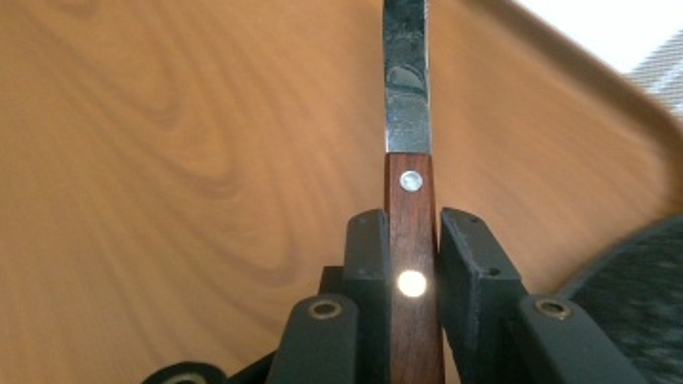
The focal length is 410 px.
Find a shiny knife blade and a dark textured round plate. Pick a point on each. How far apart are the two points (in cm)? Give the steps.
Shiny knife blade: at (411, 115), depth ≈ 10.5 cm
Dark textured round plate: at (678, 293), depth ≈ 12.1 cm
Difference in the image plane ≈ 9.4 cm
Depth difference = 12.1 - 10.5 = 1.6 cm
Straight-line distance = sqrt(difference in the image plane^2 + depth difference^2) = sqrt(9.4^2 + 1.6^2) = 9.5 cm
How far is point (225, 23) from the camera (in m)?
0.200
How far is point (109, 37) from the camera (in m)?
0.205
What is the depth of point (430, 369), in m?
0.086
